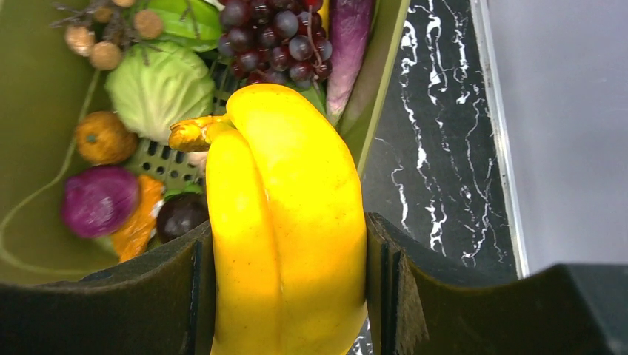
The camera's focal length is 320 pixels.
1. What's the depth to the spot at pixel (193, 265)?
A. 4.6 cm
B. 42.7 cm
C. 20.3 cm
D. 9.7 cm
D.
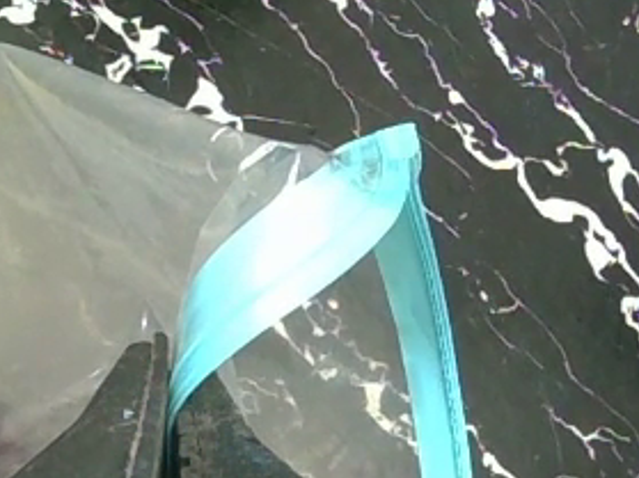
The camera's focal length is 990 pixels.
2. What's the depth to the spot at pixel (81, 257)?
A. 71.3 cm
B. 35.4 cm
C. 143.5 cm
B.
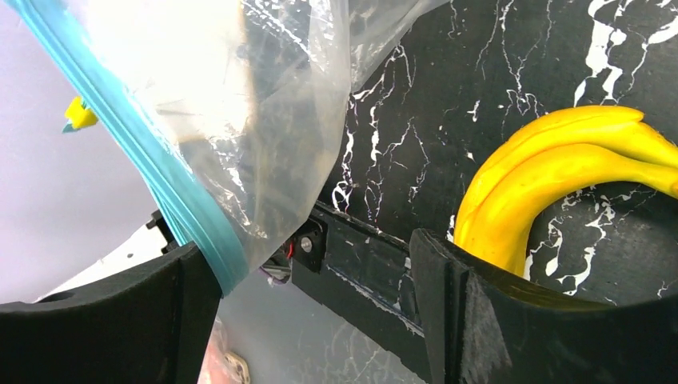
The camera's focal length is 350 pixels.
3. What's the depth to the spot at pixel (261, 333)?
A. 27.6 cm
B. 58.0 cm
B.
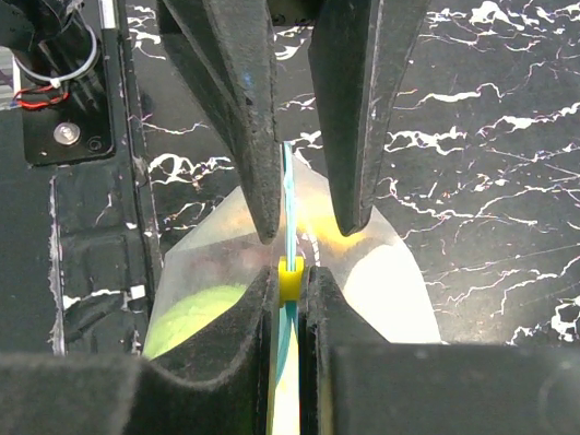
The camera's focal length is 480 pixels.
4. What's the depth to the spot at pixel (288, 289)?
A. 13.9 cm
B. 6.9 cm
A.
